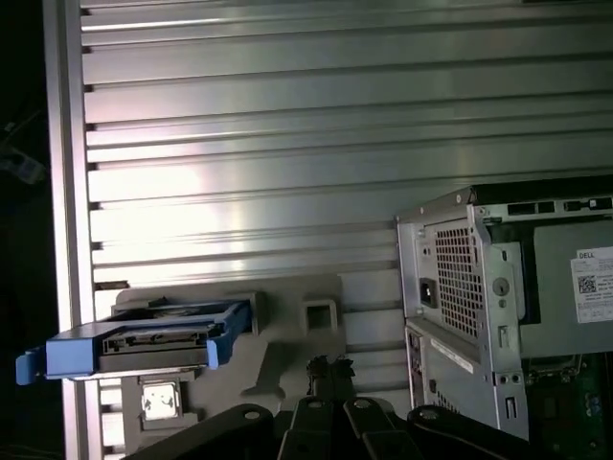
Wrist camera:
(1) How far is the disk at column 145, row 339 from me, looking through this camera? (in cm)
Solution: 21.8 cm
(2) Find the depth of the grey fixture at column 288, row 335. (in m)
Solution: 0.365 m
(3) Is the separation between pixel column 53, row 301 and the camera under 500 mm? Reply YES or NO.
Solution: NO
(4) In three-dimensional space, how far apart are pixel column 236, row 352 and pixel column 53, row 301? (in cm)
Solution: 108.2 cm
